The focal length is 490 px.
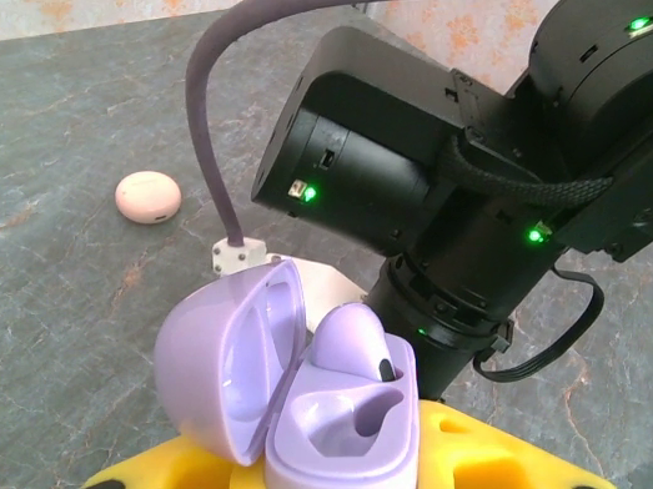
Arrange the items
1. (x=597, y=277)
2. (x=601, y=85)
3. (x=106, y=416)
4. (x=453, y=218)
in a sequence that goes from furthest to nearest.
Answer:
(x=597, y=277) > (x=106, y=416) > (x=453, y=218) > (x=601, y=85)

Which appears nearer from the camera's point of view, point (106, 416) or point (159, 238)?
point (106, 416)

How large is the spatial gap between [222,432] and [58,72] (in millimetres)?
551

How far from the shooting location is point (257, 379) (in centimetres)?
7.3

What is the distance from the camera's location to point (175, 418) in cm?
6.4

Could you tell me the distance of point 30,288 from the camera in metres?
0.334

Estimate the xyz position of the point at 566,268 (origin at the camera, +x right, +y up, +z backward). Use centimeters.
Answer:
(23.6, -2.4, -47.4)

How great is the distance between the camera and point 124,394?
30.1 centimetres

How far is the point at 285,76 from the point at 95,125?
23.5cm

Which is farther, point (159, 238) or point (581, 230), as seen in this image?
point (159, 238)

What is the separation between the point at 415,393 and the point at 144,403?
0.870ft

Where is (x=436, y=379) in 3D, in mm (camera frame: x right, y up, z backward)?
(49, -60, -217)

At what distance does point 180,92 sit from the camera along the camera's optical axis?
1.730 ft

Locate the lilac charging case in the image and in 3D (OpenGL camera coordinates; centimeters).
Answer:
(340, 445), at (0.2, -2.9, -7.1)

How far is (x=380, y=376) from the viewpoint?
7.8cm

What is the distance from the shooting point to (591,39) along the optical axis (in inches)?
5.94

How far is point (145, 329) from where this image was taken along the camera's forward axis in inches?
13.11

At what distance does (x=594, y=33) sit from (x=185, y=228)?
1.064 feet
